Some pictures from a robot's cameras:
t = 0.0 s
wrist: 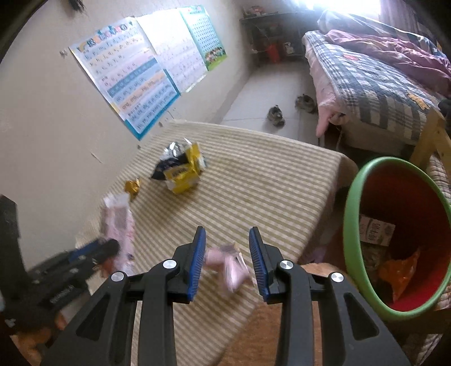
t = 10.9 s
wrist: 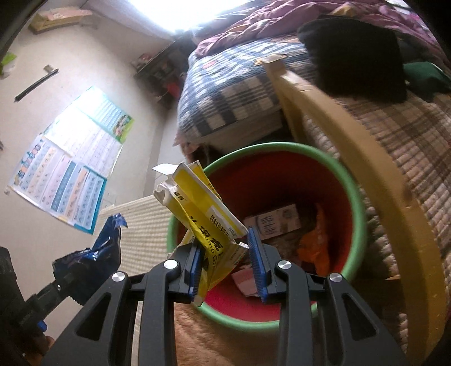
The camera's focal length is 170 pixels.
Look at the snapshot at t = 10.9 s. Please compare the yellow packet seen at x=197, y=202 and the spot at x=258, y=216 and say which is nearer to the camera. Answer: The yellow packet seen at x=197, y=202
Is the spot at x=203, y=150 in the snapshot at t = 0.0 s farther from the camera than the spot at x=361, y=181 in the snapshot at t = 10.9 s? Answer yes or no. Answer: Yes
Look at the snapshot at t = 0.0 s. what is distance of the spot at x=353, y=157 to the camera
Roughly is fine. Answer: Around 391 millimeters
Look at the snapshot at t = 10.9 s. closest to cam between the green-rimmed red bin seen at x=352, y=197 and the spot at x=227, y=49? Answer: The green-rimmed red bin seen at x=352, y=197
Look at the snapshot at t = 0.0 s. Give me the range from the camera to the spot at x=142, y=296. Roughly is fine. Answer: Around 64 millimeters
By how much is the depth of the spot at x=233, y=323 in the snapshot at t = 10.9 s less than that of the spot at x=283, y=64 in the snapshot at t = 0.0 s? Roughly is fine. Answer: 1541 millimeters
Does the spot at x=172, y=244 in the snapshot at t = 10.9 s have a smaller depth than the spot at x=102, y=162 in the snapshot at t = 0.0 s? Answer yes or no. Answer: Yes
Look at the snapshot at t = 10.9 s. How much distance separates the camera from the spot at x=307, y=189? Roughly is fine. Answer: Around 257 millimeters
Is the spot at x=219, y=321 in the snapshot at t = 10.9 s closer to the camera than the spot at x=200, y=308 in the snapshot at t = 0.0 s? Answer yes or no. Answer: Yes
